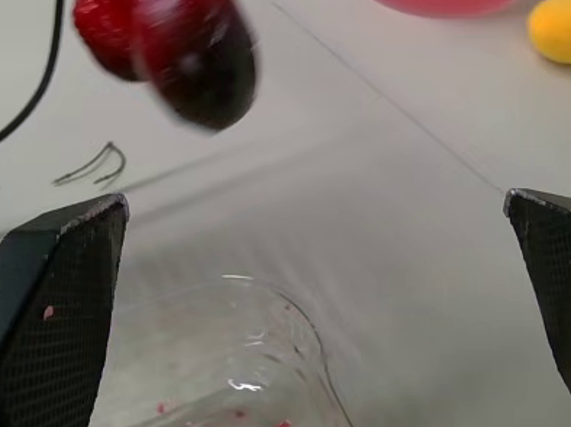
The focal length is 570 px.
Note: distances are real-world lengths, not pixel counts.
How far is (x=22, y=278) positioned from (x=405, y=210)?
29.8 cm

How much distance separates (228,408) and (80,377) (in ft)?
0.647

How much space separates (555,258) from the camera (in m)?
0.087

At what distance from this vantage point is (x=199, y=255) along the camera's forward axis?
1.061ft

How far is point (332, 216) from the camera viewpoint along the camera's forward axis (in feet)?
1.125

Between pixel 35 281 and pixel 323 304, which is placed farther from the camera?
pixel 323 304

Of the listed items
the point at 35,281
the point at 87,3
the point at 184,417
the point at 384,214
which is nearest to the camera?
the point at 35,281

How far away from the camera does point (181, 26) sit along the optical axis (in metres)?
0.086

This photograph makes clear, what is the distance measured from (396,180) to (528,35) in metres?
0.225

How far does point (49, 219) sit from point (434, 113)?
0.363 metres

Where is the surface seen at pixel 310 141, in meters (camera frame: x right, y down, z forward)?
(0.017, -0.050, 0.389)

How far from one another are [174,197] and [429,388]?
0.183 metres

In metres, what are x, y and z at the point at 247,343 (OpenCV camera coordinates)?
(-0.019, 0.063, 0.283)

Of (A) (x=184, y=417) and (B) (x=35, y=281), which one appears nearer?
(B) (x=35, y=281)

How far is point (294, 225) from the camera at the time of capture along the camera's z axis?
1.110 feet

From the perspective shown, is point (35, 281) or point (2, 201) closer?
point (35, 281)

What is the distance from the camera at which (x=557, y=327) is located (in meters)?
0.088

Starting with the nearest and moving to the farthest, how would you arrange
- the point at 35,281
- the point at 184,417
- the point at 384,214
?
the point at 35,281
the point at 184,417
the point at 384,214

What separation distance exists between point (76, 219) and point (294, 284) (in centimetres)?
23.5

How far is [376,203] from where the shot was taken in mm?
350

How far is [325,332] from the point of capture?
0.286m

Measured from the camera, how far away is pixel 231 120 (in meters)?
0.099

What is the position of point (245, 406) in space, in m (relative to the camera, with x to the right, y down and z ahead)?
(-0.018, 0.086, 0.263)
